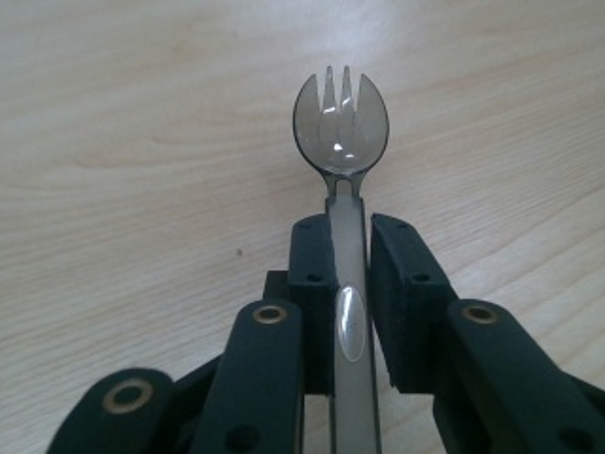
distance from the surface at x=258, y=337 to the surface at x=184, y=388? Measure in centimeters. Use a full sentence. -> The distance from the surface at x=258, y=337 to the surface at x=184, y=388 is 1.4 centimeters.
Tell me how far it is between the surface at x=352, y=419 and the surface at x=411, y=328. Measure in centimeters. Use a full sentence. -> The distance separating the surface at x=352, y=419 and the surface at x=411, y=328 is roughly 2.1 centimeters.
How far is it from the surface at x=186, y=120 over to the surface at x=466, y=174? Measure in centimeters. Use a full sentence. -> distance from the surface at x=186, y=120 to the surface at x=466, y=174 is roughly 11.5 centimeters
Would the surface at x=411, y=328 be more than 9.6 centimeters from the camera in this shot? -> No.
